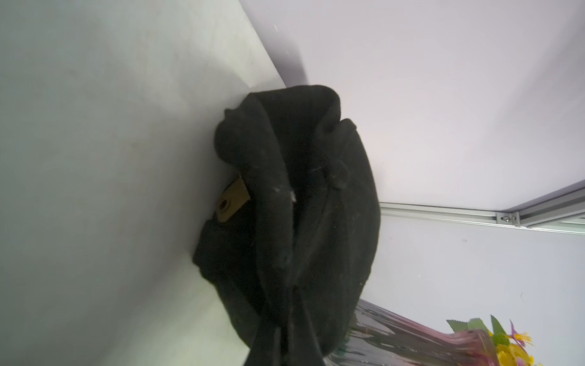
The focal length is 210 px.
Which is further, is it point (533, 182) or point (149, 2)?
point (533, 182)

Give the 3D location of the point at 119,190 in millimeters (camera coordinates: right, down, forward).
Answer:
(-57, 2, 69)

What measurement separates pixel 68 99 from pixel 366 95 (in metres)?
0.219

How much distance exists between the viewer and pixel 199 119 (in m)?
0.098

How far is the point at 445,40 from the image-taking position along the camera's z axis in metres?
0.155

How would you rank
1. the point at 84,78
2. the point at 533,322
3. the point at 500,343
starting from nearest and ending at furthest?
the point at 84,78 < the point at 500,343 < the point at 533,322

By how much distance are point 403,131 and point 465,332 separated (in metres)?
0.281

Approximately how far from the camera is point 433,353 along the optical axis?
0.304 metres

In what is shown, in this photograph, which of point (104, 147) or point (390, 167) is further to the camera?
point (390, 167)

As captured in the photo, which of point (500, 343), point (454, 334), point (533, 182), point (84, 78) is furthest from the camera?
point (533, 182)

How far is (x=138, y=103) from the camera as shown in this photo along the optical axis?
72 millimetres

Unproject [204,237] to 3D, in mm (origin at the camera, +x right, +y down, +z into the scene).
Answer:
(-42, 24, 101)

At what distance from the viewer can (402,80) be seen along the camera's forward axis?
193 millimetres

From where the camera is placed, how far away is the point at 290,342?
0.066 m

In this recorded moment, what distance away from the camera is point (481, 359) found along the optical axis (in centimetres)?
28.2

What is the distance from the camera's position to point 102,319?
0.221ft

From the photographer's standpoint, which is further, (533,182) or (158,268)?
(533,182)

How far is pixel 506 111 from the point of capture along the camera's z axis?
0.218 m

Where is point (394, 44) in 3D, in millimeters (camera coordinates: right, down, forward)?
(76, -97, 161)

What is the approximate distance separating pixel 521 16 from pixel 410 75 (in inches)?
2.63

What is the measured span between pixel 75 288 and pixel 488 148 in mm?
397

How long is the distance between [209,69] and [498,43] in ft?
0.645

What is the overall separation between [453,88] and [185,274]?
249 mm
